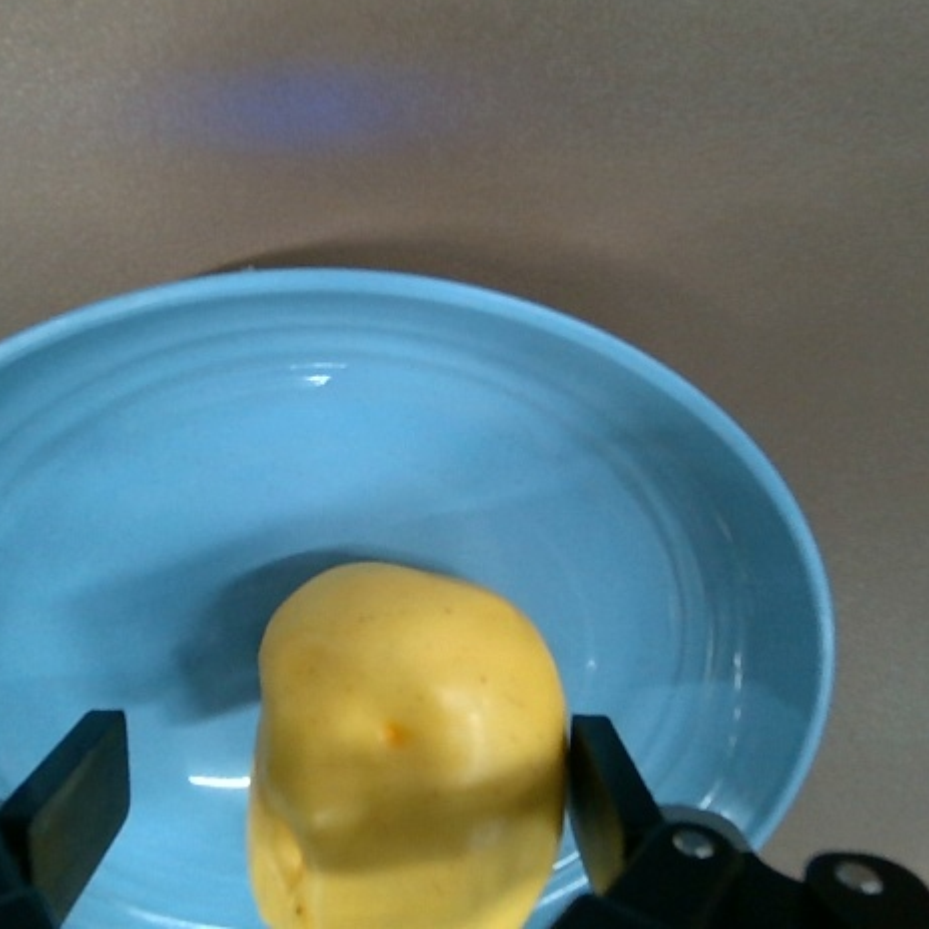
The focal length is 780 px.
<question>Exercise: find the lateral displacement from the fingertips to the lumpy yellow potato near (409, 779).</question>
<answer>right: 0.011 meters</answer>
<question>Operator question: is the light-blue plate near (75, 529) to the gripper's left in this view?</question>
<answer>yes</answer>
